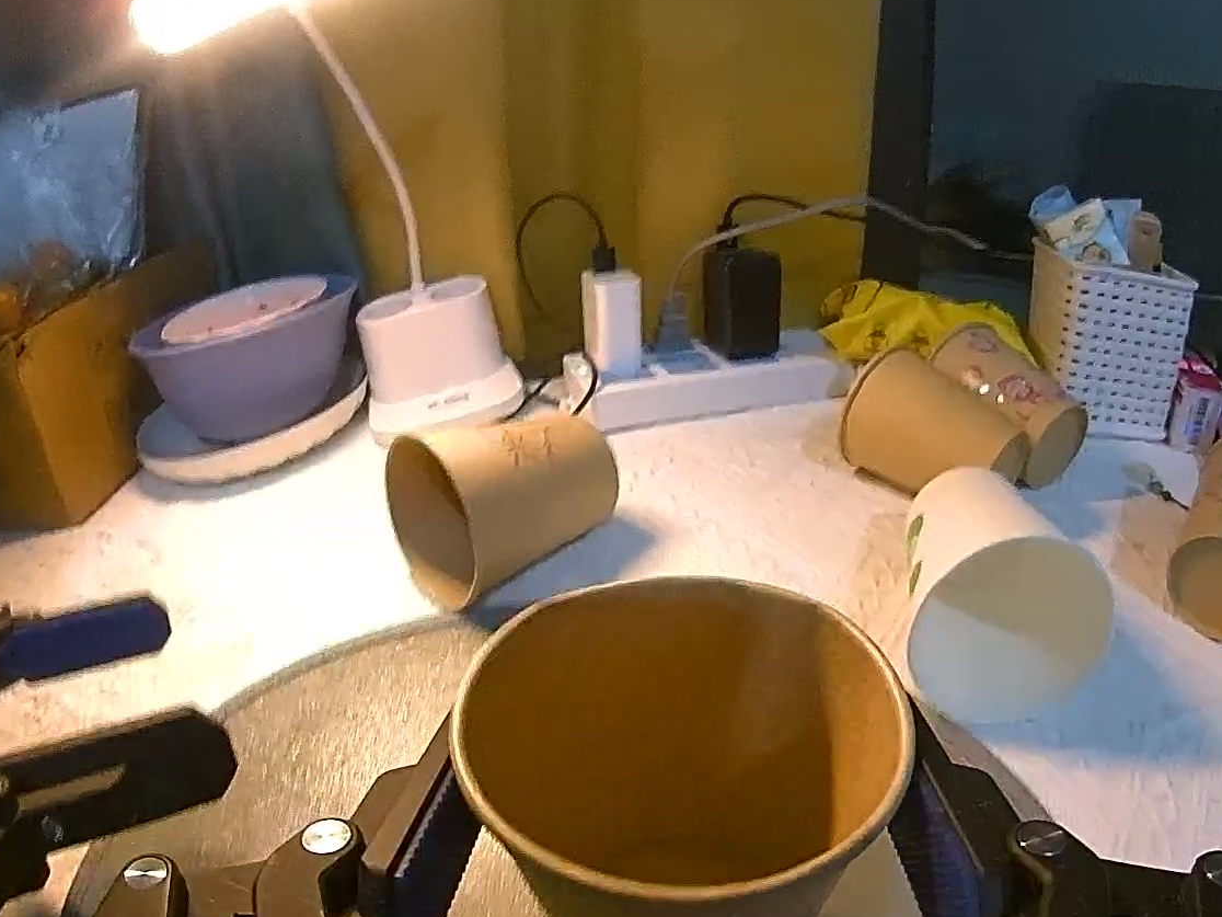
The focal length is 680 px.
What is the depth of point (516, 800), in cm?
10.9
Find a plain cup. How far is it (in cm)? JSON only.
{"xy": [1011, 606], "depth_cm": 20.8}
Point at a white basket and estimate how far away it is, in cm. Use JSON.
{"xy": [1108, 330], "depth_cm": 35.2}
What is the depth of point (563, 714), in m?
0.122
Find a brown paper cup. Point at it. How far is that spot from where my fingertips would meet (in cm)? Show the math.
Where the fingertips would meet: pixel (689, 710), depth ≈ 12.9 cm
Brown paper cup: pixel (482, 503), depth ≈ 22.8 cm
Forward = object depth - fingertip depth = 22.8 - 12.9 = 9.9 cm
Right of the fingertips ≈ -7.1 cm
Down from the fingertips ≈ -4.4 cm
Straight-line distance = √(forward² + right² + down²) = √(9.9² + (-7.1)² + (-4.4)²) = 13.0 cm
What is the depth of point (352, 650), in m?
0.236
